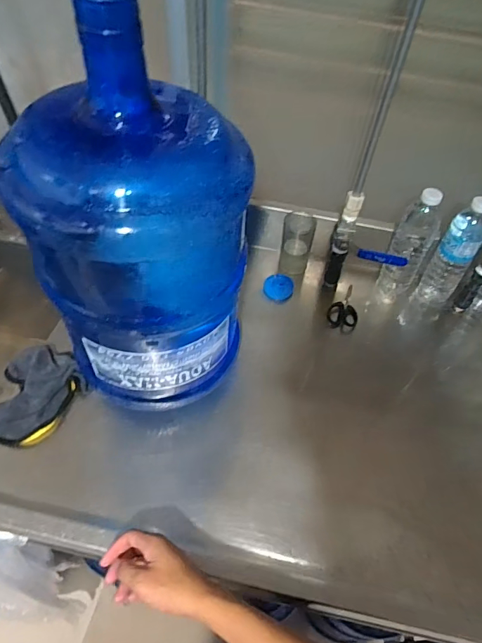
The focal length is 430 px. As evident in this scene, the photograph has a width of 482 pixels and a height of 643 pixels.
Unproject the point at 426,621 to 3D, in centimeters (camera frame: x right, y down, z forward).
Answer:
(22.3, 36.1, 49.2)

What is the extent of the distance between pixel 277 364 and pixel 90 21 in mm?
669

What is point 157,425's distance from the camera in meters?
0.636

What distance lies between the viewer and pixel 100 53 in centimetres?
36.2

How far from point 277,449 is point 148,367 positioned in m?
0.243

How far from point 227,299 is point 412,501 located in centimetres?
37.6

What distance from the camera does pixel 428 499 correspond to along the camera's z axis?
0.566 m

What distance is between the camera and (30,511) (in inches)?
21.43

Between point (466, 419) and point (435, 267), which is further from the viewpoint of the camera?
point (435, 267)

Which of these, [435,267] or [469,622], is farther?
[435,267]

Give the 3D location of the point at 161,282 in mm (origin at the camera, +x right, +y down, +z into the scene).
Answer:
(-93, -45, 505)

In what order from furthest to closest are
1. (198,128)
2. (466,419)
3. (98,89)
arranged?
(466,419) > (198,128) > (98,89)

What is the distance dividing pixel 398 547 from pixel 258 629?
0.761ft

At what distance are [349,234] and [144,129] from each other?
391mm

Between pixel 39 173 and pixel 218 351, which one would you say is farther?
pixel 218 351

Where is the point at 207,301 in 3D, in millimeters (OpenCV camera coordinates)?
(-41, -23, 522)

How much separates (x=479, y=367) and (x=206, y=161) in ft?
2.341

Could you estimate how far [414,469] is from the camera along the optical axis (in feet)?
2.006

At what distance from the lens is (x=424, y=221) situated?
0.691 meters

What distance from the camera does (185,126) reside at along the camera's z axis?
0.425m

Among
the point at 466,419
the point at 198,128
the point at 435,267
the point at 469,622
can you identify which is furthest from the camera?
the point at 435,267

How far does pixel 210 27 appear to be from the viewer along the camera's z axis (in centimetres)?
68.6

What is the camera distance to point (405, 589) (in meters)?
0.511
